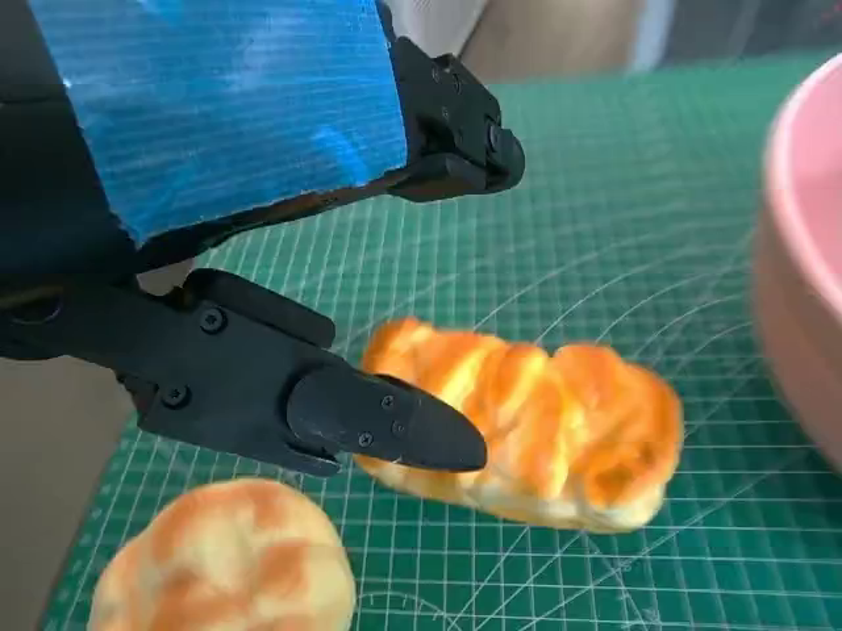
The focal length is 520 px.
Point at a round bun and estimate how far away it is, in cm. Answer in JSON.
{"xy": [225, 567], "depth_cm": 14.1}
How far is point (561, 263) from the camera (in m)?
0.25
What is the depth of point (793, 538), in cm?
17.0
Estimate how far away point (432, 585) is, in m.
0.17
